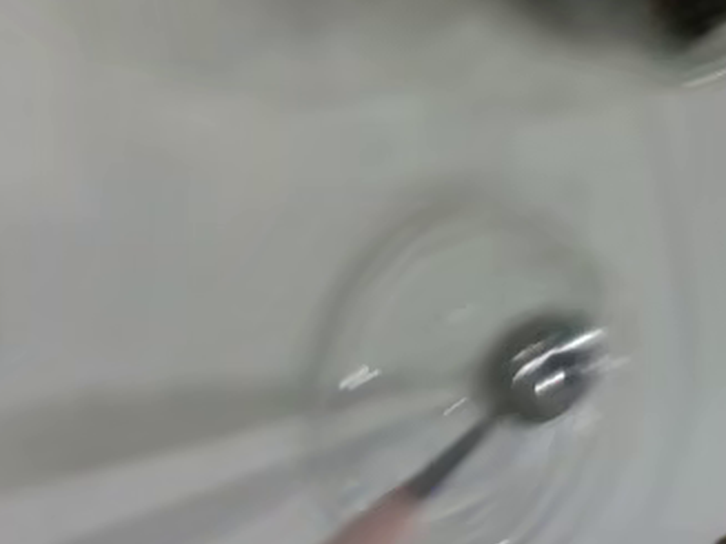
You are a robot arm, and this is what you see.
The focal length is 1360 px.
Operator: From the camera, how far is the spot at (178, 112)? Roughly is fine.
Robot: The spot at (178, 112) sits about 27 cm away.
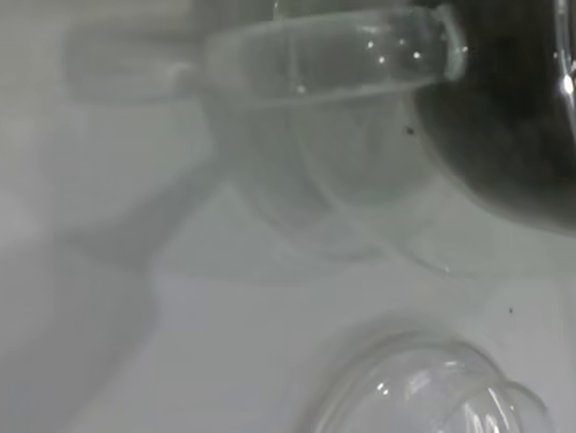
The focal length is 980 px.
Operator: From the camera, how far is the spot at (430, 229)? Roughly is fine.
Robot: The spot at (430, 229) sits about 26 cm away.
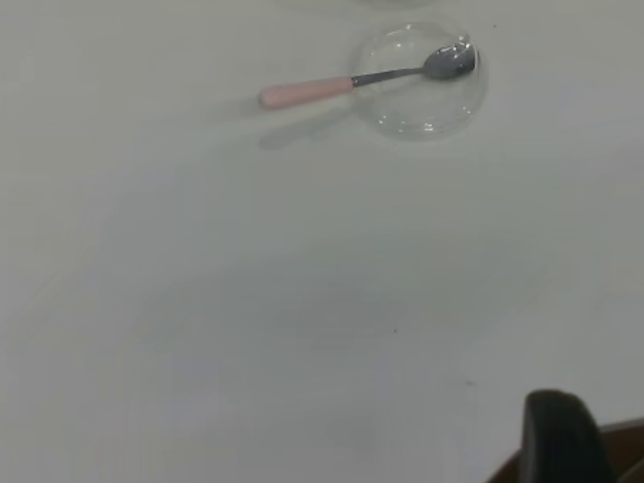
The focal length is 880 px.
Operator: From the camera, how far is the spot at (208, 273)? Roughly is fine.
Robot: The spot at (208, 273) sits about 51 cm away.
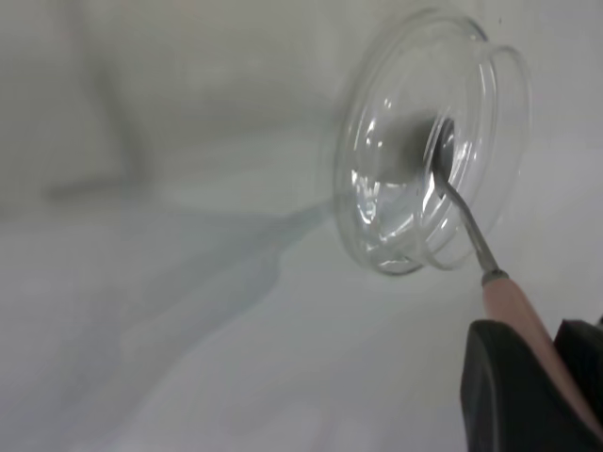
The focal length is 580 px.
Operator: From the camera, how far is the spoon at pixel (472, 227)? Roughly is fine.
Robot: The spoon at pixel (472, 227) sits about 26 cm away.
